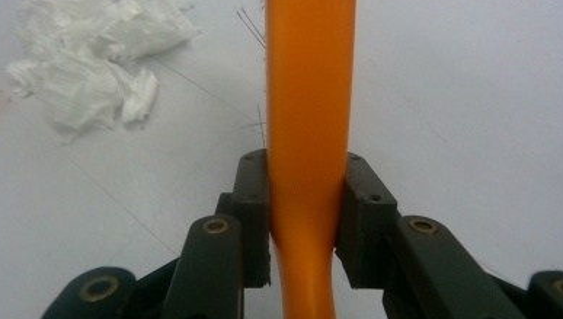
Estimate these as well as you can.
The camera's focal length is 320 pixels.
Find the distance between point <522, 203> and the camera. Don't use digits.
Eighteen centimetres.

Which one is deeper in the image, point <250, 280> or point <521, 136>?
Point <521, 136>.

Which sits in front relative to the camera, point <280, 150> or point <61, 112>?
Point <280, 150>.

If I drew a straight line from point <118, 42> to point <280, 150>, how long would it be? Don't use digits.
Twenty-two centimetres.

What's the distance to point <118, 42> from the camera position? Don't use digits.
Twenty-four centimetres.

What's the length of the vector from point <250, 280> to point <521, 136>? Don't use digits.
Twenty centimetres.

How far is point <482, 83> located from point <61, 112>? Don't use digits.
Twenty-eight centimetres.

